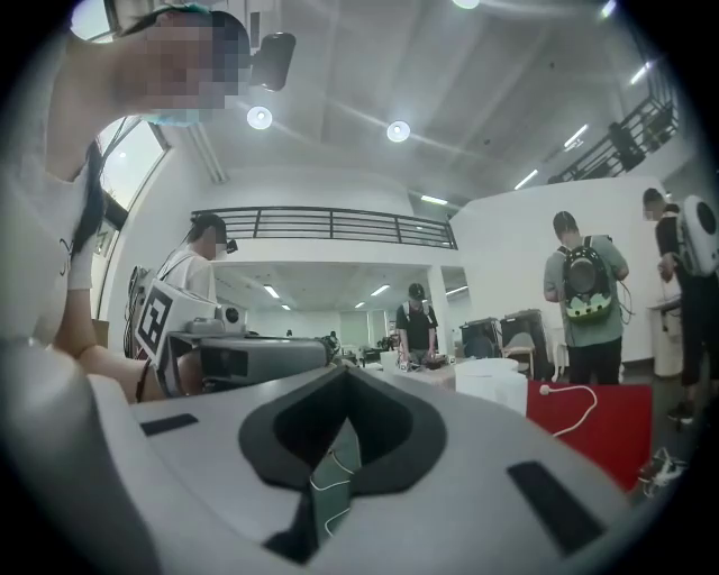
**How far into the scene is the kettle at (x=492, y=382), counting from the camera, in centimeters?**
23 centimeters

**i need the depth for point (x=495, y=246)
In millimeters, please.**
2180 millimeters

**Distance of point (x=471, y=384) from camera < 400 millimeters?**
yes

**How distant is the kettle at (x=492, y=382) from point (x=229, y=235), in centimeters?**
324 centimeters

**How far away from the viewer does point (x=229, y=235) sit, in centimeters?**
231 centimeters

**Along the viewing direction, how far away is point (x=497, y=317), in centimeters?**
215 centimeters

